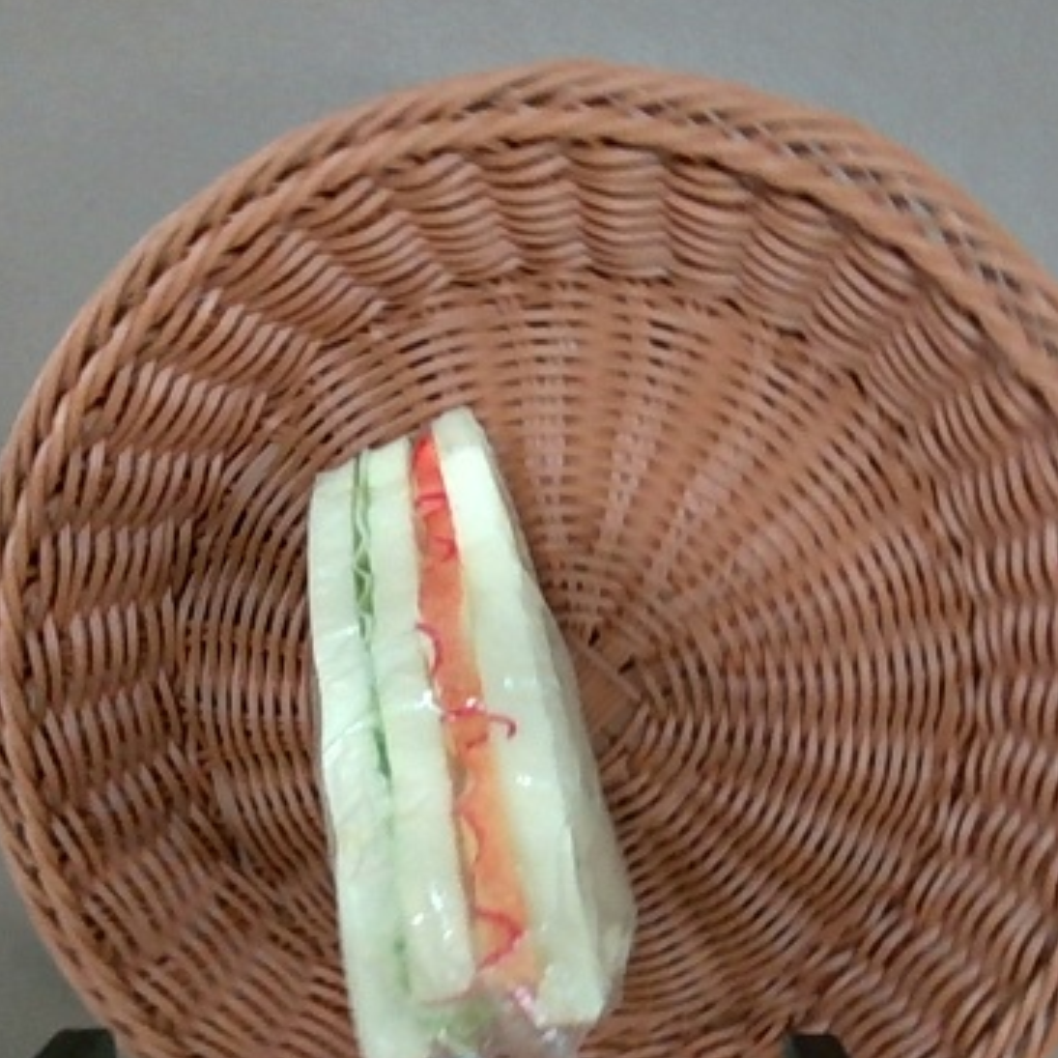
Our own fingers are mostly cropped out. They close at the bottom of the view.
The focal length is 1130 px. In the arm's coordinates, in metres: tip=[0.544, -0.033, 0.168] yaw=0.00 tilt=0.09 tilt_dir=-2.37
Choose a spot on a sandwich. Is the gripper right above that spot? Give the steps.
Sandwich: pixel (447, 763)
Spot straight below the gripper: (491, 910)
Error right in the picture ≈ -0.010 m
Error up in the picture ≈ 0.022 m
Picture right, in the arm's axes = (cos(yaw), sin(yaw)) = (cos(0.00), sin(0.00)) = (1.000, 0.000)
Picture up, in the arm's axes = (-sin(yaw), cos(yaw)) = (0.000, 1.000)
Move = error right × picture right + error up × picture up = -0.010 × (1.000, 0.000) + 0.022 × (0.000, 1.000) = (-0.010, 0.022) m
Target = tip + move = (0.544, -0.033) + (-0.010, 0.022) = (0.534, -0.011) m
Length of the move = √((-0.010)² + 0.022²) = 0.024 m
Lined up (within 0.02 m)? 0.024 ≥ 0.02, so no
